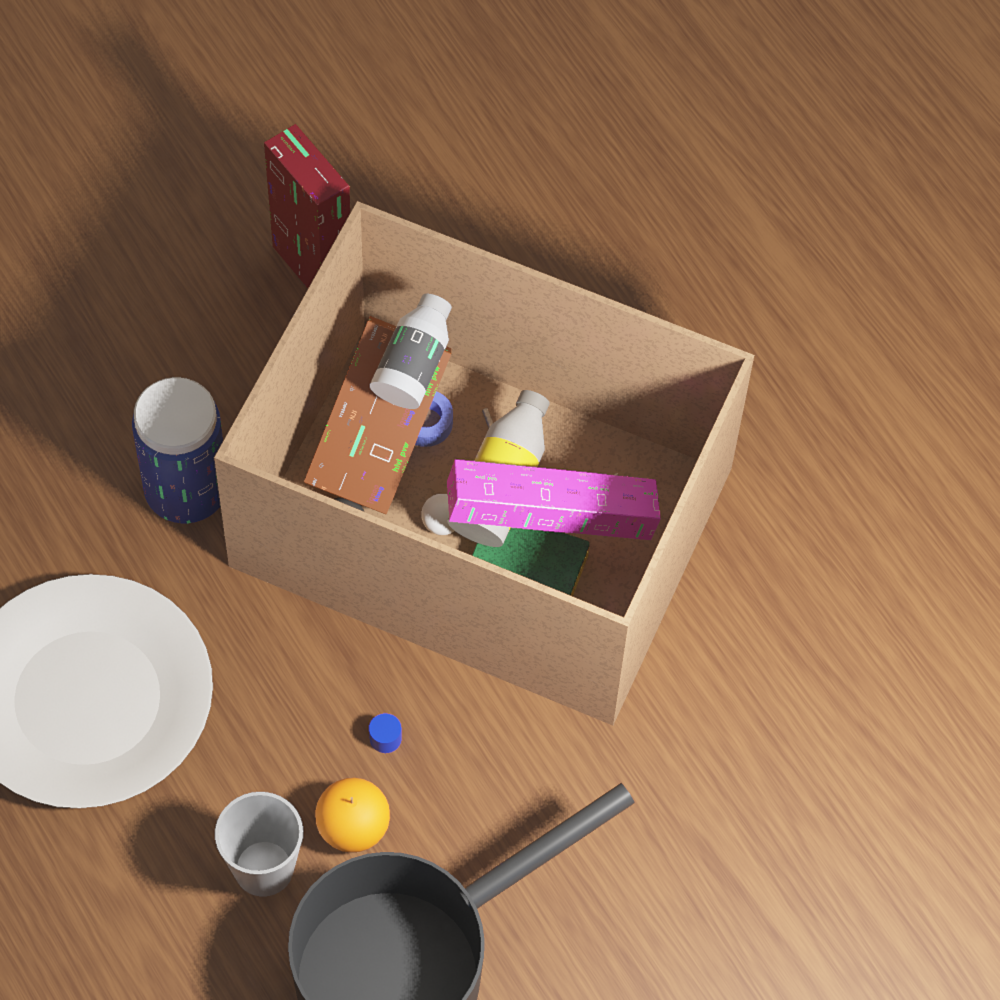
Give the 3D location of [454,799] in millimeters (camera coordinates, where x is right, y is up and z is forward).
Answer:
(-42, -276, 2668)

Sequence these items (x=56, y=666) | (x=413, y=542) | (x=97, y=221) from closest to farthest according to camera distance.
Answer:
1. (x=413, y=542)
2. (x=56, y=666)
3. (x=97, y=221)

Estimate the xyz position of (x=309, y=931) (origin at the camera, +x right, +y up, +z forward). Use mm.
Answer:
(-170, -386, 2587)

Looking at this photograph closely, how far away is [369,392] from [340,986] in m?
0.559

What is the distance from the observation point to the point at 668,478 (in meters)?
2.825

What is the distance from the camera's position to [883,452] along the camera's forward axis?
284.8 centimetres

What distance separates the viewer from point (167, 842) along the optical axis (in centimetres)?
264.2

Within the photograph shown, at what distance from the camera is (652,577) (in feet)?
8.352

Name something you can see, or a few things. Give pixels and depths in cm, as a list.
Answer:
- box [303, 202]: 277.5 cm

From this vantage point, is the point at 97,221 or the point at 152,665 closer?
the point at 152,665

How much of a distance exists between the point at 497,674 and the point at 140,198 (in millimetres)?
647

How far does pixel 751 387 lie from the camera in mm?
2878

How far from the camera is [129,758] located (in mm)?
2672

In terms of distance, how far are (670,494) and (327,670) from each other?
38.0 centimetres

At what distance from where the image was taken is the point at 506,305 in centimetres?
274.0

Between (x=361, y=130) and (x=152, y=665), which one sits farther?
(x=361, y=130)

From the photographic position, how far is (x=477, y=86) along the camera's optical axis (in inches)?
119.63

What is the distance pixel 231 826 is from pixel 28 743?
0.746 ft
